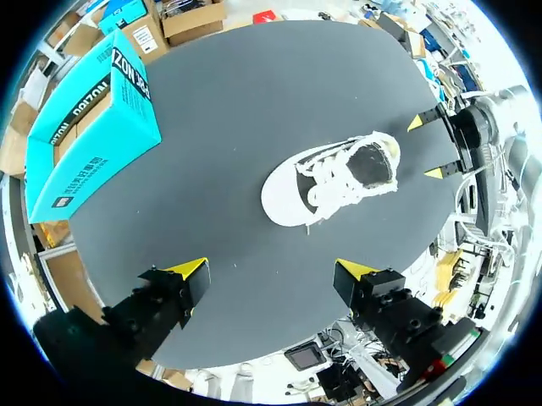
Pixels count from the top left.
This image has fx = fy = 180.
**Question:** From the shoe @ 330,178, how far is the surface at 240,167?
**Answer:** Roughly 139 mm.

**Question:** Camera-to-shoe @ 330,178 range?
**Answer:** The shoe @ 330,178 sits about 208 mm away.

**Question:** How far off is the surface at 196,184 from whoever took this picture?
**Answer:** The camera is 263 mm from the surface at 196,184.

